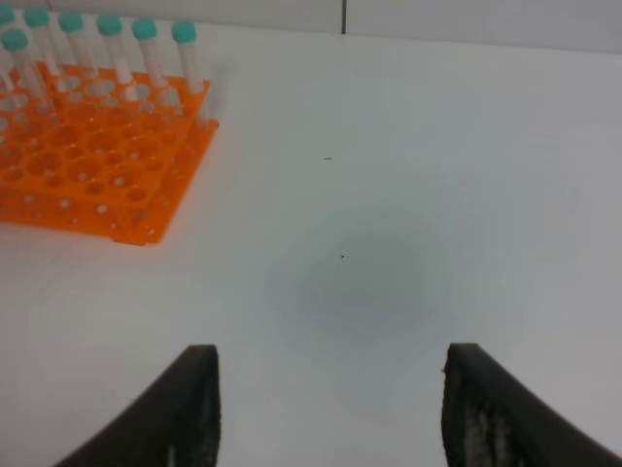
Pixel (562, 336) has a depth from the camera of 45.0cm.
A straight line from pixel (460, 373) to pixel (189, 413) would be 4.8cm long.
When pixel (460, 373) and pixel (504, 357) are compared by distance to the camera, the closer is pixel (460, 373).
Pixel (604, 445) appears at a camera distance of 39.8cm.
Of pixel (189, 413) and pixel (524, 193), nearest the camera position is pixel (189, 413).
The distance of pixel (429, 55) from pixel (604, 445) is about 45.6cm.
